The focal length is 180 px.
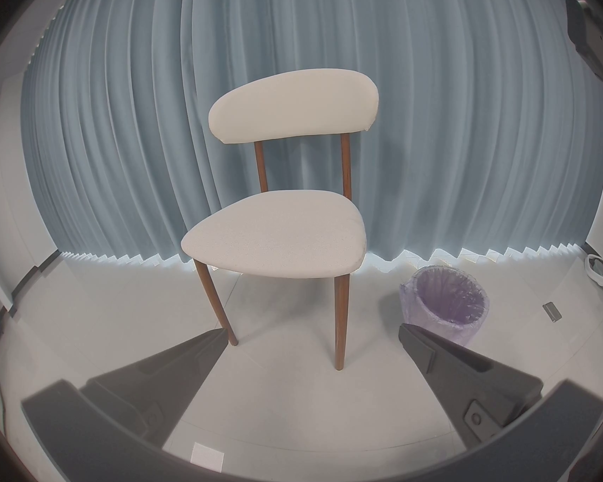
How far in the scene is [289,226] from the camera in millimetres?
377

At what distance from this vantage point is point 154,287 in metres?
0.861

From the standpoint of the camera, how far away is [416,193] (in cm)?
71.1

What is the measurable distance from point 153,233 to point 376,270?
4.099 ft

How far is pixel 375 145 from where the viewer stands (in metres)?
0.612

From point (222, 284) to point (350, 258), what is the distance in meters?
0.768

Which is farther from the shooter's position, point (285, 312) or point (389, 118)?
point (285, 312)

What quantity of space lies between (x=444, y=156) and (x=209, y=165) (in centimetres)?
93.5

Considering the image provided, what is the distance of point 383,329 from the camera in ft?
1.939

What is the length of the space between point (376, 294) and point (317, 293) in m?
0.255

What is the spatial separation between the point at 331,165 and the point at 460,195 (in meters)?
0.651

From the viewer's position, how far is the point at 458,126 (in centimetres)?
45.4

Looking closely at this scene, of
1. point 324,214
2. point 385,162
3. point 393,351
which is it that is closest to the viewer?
point 324,214

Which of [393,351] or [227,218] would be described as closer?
[227,218]

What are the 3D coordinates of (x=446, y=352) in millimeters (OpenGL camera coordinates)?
(57, -45, -53)

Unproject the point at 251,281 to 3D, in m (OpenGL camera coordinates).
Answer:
(-0.241, -0.198, -0.859)

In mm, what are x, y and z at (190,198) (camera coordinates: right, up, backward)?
(-498, 189, -734)

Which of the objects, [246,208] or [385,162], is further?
[385,162]

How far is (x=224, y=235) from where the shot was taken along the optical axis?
1.209 ft

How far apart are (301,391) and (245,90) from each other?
2.873 ft

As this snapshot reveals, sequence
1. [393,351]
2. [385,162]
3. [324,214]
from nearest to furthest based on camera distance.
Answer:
[324,214] < [393,351] < [385,162]

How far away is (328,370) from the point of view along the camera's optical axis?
1.655 ft

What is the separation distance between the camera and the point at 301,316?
0.688 meters
